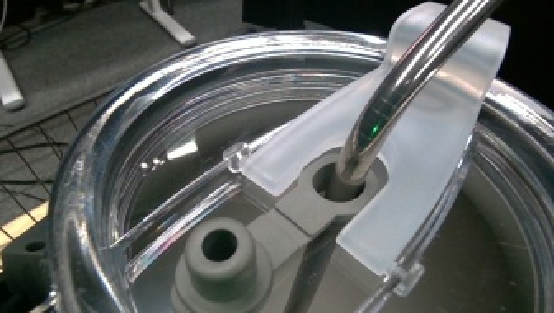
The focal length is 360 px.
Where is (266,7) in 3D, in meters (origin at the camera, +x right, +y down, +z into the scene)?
(-0.043, -0.602, 1.462)

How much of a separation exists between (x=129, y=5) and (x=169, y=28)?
0.398 metres

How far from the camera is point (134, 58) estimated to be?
158.1 centimetres

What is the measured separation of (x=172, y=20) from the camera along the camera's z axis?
5.708 ft

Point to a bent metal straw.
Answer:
[416, 60]

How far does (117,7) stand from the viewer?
6.229ft

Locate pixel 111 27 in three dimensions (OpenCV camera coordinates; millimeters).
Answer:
(-807, -630, 1761)

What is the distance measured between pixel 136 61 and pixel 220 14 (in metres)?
0.548

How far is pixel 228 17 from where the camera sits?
184.7cm

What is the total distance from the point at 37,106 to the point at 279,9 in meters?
0.996

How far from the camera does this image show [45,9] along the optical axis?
1.797m

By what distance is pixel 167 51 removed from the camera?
63.74 inches

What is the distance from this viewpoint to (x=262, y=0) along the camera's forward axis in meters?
1.460

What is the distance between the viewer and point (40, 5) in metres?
1.779
